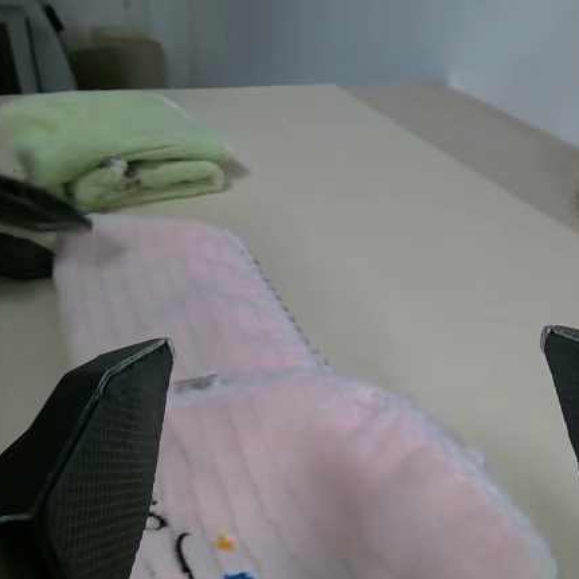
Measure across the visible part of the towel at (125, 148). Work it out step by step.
Real size ≈ 15.3 cm
Endpoints: (17, 154), (225, 144)
Apparent size = √((225 − 17)² + (154 − 144)²) = 208 px
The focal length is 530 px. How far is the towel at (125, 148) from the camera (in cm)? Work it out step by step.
Distance = focal length × real size ÷ apparent size = 530 × 15.3 ÷ 208 = 39.0 cm
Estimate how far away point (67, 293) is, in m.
0.31
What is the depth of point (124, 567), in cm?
7.3
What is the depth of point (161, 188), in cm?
40.8
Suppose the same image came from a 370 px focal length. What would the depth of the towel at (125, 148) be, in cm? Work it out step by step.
Distance = focal length × real size ÷ apparent size = 370 × 15.3 ÷ 208 = 27.2 cm
